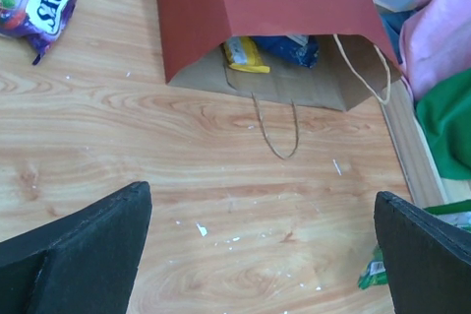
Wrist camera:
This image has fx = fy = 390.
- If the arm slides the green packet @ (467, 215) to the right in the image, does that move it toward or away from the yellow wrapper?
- away from
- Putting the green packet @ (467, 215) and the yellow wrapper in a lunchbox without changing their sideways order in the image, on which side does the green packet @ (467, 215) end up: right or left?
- right
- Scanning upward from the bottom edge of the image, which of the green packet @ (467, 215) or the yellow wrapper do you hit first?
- the green packet
